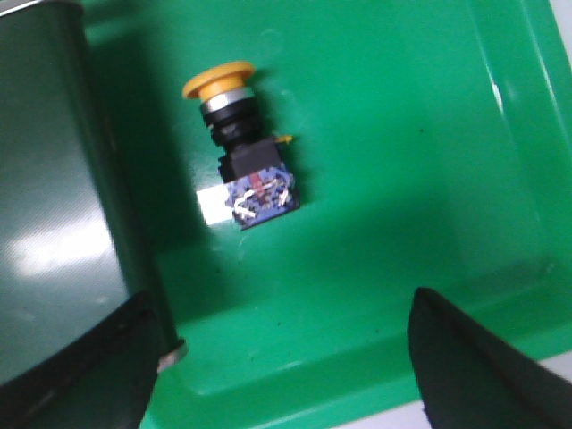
Q1. What distance is point (177, 249) from the camera at?
[A] 5 inches [B] 10 inches [C] 43 inches [D] 21 inches
A1. [B]

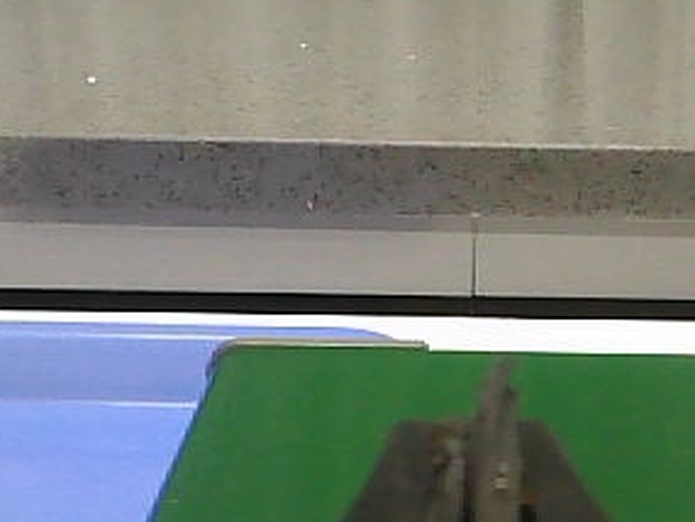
Q2. What distance is point (101, 347) from the camera at?
[A] 35 inches [B] 21 inches
A2. [B]

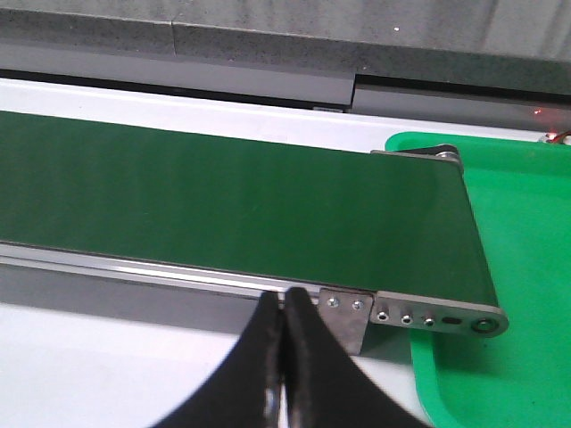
Q3. What distance is point (202, 205) from the camera at?
[A] 13 inches [B] 3 inches [C] 26 inches [D] 6 inches
A3. [A]

